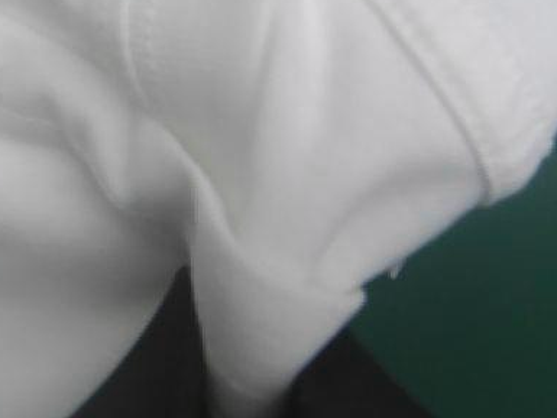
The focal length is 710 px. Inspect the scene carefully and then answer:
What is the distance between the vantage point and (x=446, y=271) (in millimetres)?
183

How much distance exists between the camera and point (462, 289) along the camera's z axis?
7.30 inches

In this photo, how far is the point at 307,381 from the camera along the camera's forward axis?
8.7 centimetres

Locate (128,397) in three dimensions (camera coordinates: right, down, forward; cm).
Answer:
(-1.7, 2.1, 8.2)

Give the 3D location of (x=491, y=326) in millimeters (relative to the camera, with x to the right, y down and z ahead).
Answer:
(54, 29, 190)

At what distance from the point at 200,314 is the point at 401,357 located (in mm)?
103

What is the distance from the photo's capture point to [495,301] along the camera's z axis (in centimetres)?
18.8

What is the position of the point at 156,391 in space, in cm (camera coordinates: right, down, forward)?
(-1.4, 2.0, 8.3)

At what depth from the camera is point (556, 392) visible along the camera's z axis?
0.654ft

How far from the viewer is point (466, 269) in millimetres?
184

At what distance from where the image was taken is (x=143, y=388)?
8.3 cm

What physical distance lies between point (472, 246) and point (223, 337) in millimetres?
103

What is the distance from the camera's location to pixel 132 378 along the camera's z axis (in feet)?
0.281

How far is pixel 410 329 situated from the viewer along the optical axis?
18.8cm
